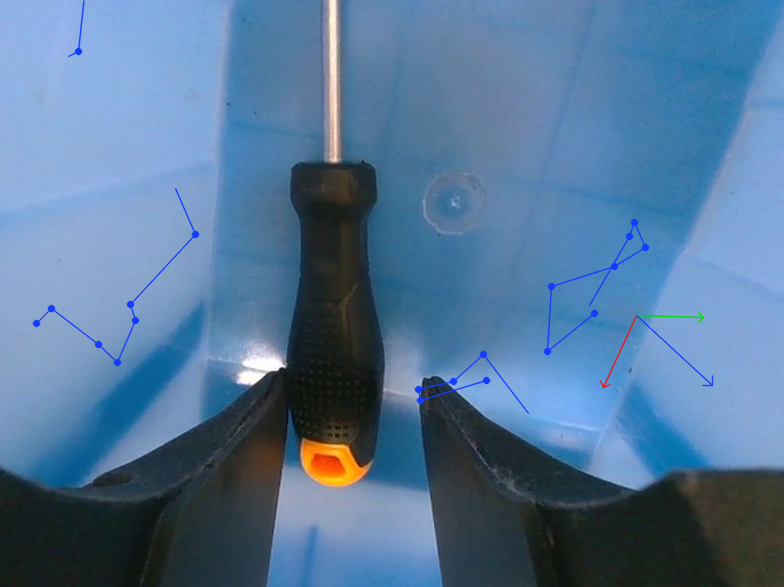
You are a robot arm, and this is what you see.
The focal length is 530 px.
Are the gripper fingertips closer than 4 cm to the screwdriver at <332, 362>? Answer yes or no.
Yes
